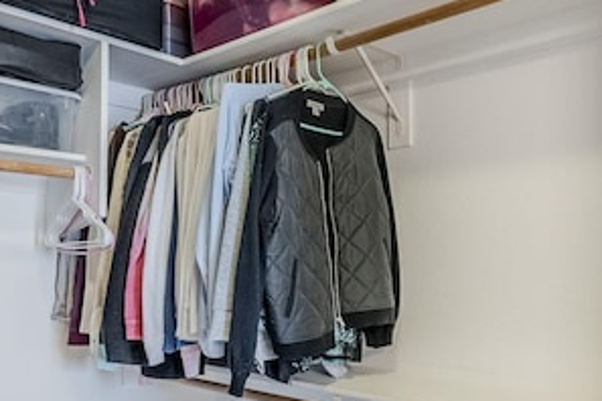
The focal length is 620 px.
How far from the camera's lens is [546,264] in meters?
1.46

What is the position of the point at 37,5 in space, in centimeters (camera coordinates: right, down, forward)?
(-65, -49, 175)

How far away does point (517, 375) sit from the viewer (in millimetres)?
1492

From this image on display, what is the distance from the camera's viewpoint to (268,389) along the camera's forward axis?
1.72 metres

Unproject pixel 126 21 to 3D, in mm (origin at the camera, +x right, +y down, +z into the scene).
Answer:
(-482, -509, 1918)

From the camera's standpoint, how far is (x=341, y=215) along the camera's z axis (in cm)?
152

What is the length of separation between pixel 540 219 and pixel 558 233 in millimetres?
62

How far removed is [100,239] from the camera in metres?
1.79

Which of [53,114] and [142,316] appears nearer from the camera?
[142,316]

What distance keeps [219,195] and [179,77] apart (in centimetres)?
80

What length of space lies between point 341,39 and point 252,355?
790mm

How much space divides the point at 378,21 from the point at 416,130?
35 cm

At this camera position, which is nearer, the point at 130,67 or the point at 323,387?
the point at 323,387

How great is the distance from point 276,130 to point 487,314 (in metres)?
0.73

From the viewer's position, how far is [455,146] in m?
1.68

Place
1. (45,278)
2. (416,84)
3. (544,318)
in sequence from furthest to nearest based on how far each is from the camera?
(45,278) → (416,84) → (544,318)

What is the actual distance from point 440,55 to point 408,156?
0.30 metres

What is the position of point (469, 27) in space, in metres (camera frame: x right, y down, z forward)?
(0.44, -0.44, 1.57)

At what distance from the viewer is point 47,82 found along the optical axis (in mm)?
1846

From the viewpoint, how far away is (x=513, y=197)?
1536 millimetres

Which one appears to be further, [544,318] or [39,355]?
[39,355]

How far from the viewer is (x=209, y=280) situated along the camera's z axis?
1.47 meters

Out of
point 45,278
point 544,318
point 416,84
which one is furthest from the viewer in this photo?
point 45,278
